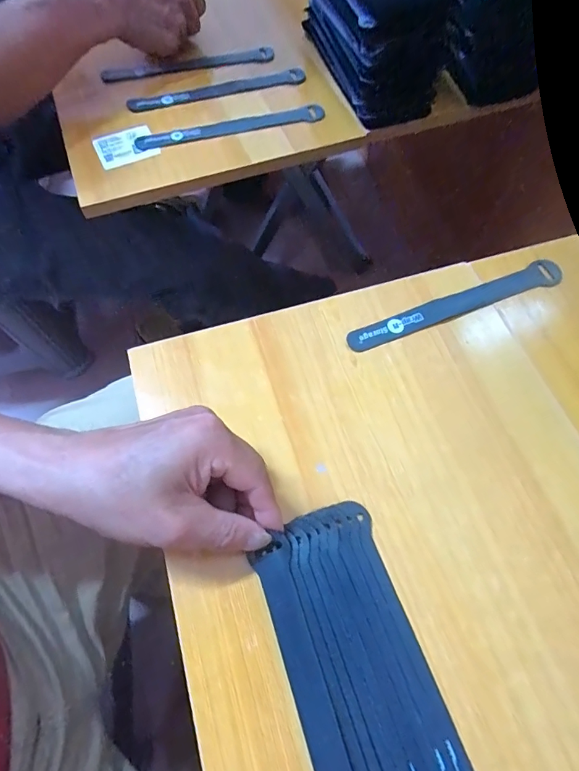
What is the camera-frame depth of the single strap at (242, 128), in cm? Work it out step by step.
Edge pixels: (134, 144), (324, 112)
Real span across the line of sight ≈ 20.5 cm
Span in the image = √((324 − 134)² + (144 − 112)²) = 193 px
Focal length ≈ 420 px
Distance = focal length × real span / span in the image = 420 × 20.5 / 193 = 44.6 cm
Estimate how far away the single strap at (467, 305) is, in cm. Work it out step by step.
Edge pixels: (347, 341), (560, 268)
Real span across the line of sight ≈ 18.8 cm
Span in the image = √((560 − 347)² + (341 − 268)²) = 225 px
Distance = focal length × real span / span in the image = 420 × 18.8 / 225 = 35.1 cm
